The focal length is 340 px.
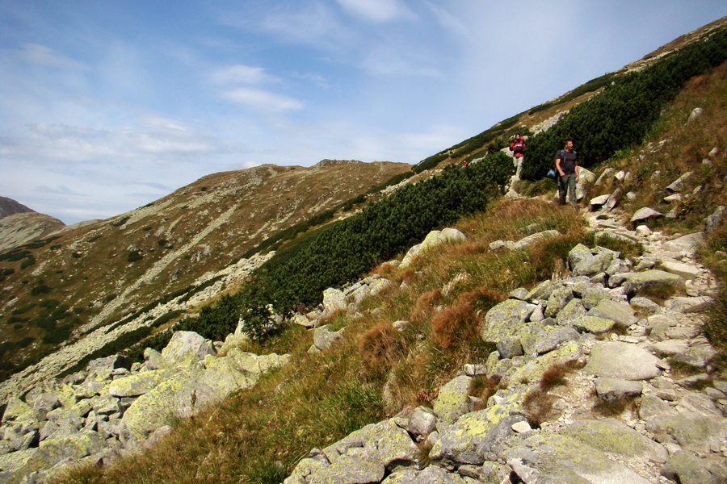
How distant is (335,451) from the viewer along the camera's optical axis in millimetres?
4125

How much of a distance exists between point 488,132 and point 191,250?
204 feet

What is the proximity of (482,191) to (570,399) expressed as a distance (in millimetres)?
10620

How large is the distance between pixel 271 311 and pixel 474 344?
27.3ft

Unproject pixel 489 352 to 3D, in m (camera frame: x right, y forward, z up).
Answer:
(1.75, 4.80, -1.55)

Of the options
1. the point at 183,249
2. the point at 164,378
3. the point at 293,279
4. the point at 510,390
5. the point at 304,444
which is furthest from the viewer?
the point at 183,249

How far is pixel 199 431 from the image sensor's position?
5.83m

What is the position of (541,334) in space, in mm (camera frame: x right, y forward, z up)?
(2241, 4336, -1164)

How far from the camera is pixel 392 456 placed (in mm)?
3611

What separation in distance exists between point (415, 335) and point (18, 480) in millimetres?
8710

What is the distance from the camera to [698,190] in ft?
22.3

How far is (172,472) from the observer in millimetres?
5074

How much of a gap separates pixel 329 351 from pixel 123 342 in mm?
33205

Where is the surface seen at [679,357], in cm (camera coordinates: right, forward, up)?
(298, 325, -109)

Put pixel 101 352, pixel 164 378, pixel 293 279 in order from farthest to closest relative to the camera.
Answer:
pixel 101 352
pixel 293 279
pixel 164 378

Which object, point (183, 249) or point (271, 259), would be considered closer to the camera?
point (271, 259)

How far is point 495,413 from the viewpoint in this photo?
136 inches

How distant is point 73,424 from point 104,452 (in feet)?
8.22

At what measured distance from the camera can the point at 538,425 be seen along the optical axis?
318 cm

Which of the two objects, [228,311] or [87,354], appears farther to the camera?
[87,354]

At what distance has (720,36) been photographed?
1652cm

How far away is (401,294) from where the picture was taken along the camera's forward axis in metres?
7.77
